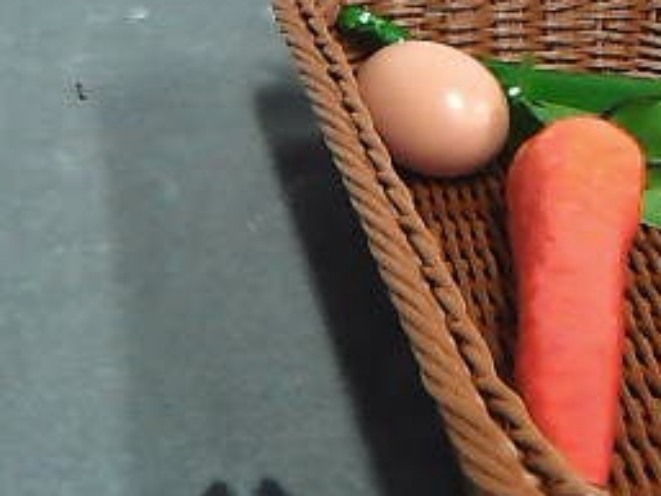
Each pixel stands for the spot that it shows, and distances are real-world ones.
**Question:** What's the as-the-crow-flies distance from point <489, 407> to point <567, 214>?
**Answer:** Approx. 11.2 cm

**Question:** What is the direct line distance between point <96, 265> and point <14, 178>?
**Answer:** Approx. 6.4 cm

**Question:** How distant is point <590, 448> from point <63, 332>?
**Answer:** Approx. 15.6 cm

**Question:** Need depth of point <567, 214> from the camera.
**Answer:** Approx. 33.0 cm

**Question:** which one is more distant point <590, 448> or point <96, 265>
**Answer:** Point <96, 265>

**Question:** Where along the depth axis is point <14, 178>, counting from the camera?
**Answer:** Approx. 41.3 cm

